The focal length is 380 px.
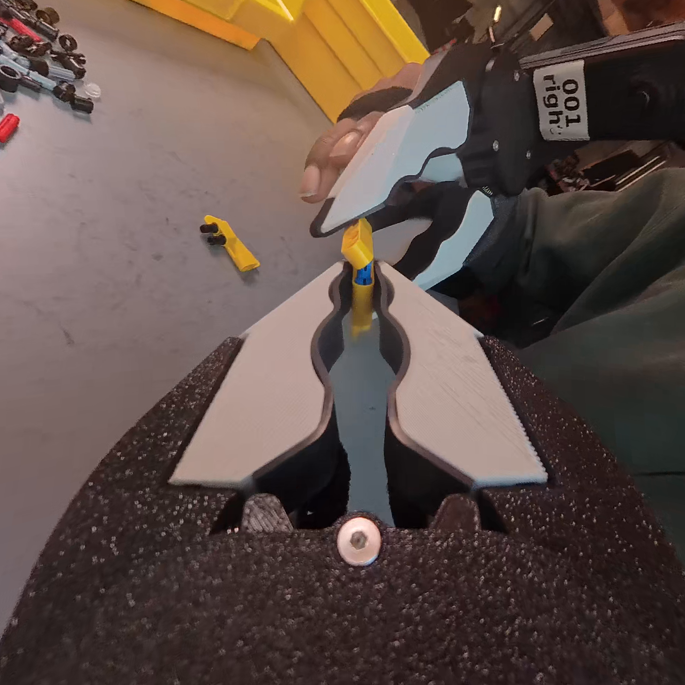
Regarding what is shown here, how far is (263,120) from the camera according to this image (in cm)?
30.4

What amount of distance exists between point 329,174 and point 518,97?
0.115 m

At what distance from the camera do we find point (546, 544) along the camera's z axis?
5.7cm

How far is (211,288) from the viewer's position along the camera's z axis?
196 millimetres

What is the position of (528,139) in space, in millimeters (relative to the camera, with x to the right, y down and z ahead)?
(109, -119, 198)

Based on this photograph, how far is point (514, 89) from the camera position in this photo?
178 millimetres

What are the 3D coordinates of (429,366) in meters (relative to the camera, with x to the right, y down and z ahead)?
(0.021, 0.005, 0.087)

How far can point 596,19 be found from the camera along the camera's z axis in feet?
13.332

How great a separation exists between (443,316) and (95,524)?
8.3cm

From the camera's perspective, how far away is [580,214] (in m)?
0.352

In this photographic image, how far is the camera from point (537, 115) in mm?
195

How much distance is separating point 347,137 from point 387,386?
15.6cm

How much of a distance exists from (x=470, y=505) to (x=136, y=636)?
4.6cm

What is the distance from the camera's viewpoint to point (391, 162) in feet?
0.448

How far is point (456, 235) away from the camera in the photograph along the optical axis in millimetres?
175

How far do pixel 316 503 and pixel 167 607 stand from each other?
5.41 inches

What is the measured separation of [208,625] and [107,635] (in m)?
0.011

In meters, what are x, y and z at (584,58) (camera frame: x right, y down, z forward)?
(0.115, -0.135, 0.156)
